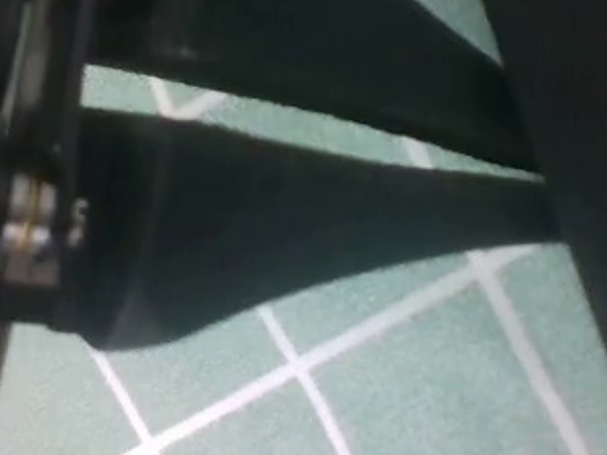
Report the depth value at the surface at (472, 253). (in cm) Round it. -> 18
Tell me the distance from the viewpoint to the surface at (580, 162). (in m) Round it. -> 0.16
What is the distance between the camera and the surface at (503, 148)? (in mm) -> 157
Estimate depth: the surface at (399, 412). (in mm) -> 193
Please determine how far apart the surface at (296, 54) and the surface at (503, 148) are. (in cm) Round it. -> 4
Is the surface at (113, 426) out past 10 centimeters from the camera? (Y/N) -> Y
